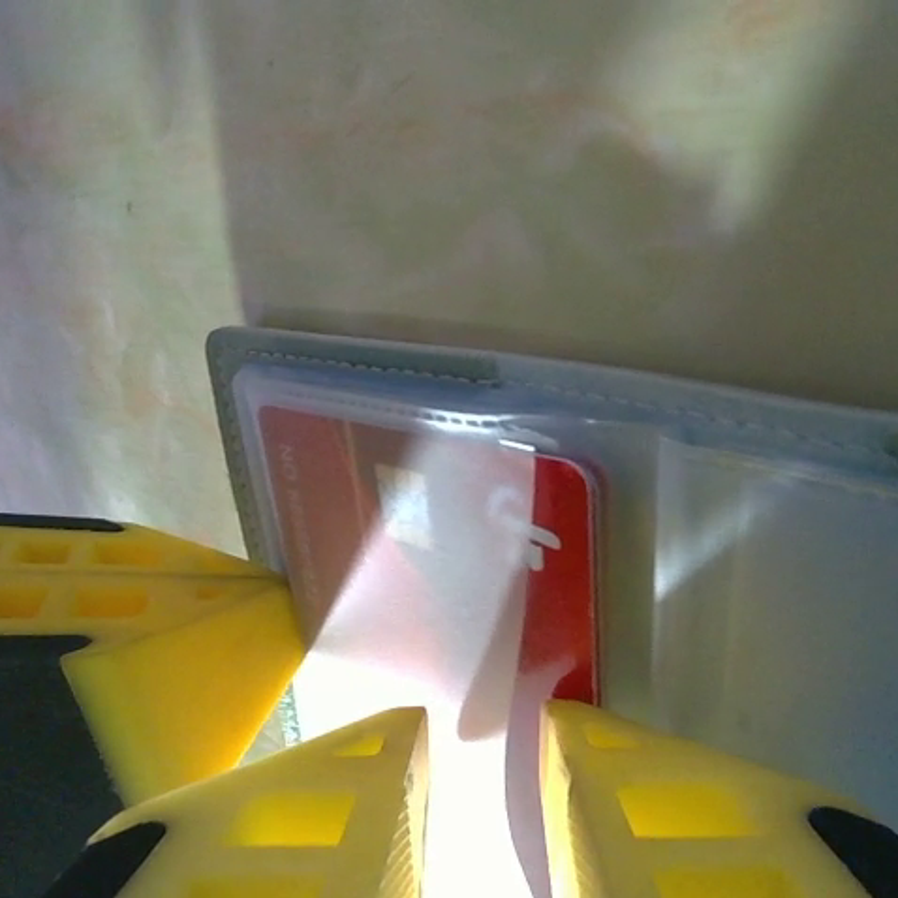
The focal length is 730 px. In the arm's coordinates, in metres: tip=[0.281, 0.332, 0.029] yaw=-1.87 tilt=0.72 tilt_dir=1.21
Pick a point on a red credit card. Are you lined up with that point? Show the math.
Red credit card: pixel (431, 506)
Where the gripper would land if lowered straight down: (521, 706)
Error right in the picture: about -0.014 m
Error up in the picture: about 0.027 m
Picture right, in the arm's axes = (cos(yaw), sin(yaw)) = (cos(-1.87), sin(-1.87)) = (-0.295, -0.956)
Picture up, in the arm's axes = (-sin(yaw), cos(yaw)) = (0.956, -0.295)
Move = error right * picture right + error up * picture up = -0.014 * (-0.295, -0.956) + 0.027 * (0.956, -0.295) = (0.030, 0.005) m
New position = tip + move = (0.281, 0.332) + (0.030, 0.005) = (0.311, 0.337) m
Length of the move = sqrt(0.030^2 + 0.005^2) = 0.030 m
Lined up (within 0.02 m)? 0.030 >= 0.02, so no
